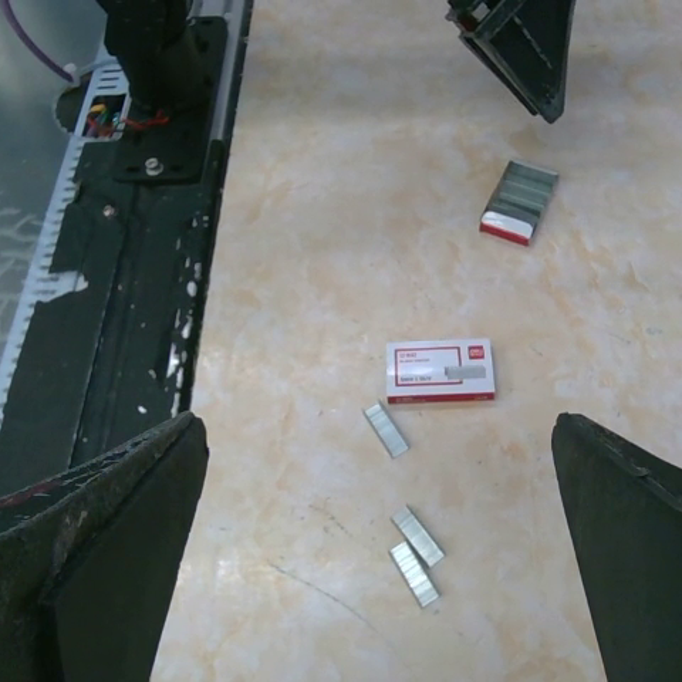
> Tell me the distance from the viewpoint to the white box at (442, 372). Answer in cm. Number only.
39.4
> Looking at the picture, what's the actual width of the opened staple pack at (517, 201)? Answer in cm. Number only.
3.9
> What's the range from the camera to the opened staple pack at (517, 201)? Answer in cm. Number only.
46.0
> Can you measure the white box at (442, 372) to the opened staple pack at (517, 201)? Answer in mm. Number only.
154
